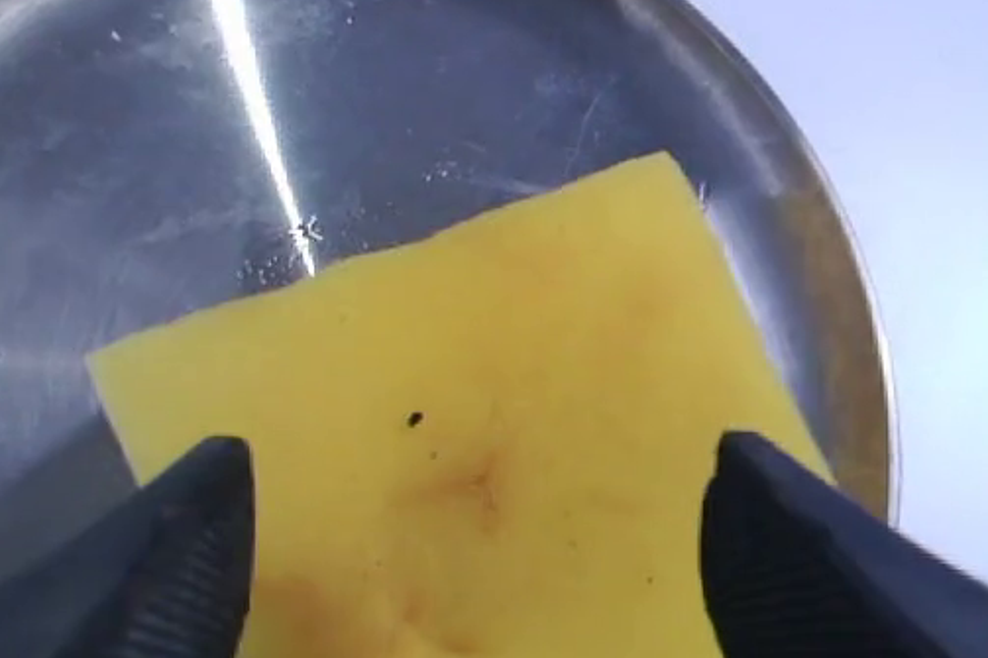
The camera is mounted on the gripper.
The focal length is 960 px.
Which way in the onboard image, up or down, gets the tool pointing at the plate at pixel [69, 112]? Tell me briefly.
Up, in its own frame.

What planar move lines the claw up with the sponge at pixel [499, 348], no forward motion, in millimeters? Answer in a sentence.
Shift it 3 millimeters right and 0 millimeters up.

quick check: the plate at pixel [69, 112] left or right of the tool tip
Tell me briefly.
Should be left.

